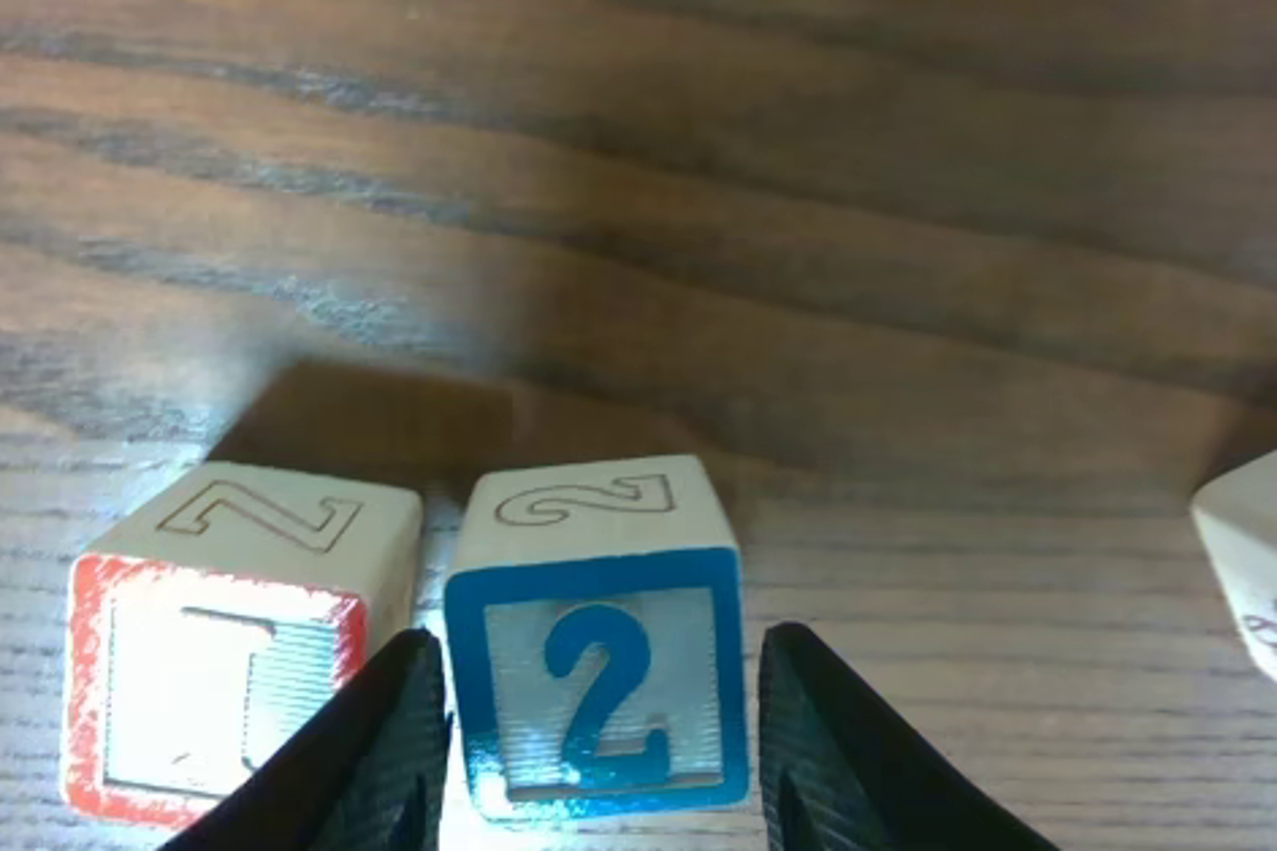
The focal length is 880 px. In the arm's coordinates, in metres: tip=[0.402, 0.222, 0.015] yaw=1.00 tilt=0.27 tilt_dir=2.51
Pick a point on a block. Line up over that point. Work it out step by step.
Block: at (595, 589)
Where the gripper would land: (589, 695)
Error right in the image ≈ 0.000 m
Error up in the image ≈ 0.014 m
Image right, in the arm's axes = (cos(yaw), sin(yaw)) = (cos(1.00), sin(1.00)) = (0.540, 0.841)
Image up, in the arm's axes = (-sin(yaw), cos(yaw)) = (-0.841, 0.540)
Move = error right * image right + error up * image up = 0.000 * (0.540, 0.841) + 0.014 * (-0.841, 0.540) = (-0.012, 0.008) m
New position = tip + move = (0.402, 0.222) + (-0.012, 0.008) = (0.390, 0.230) m
Length of the move = sqrt((-0.012)^2 + 0.008^2) = 0.014 m
Lined up to begin with (within 0.02 m)? 0.014 < 0.02, so yes
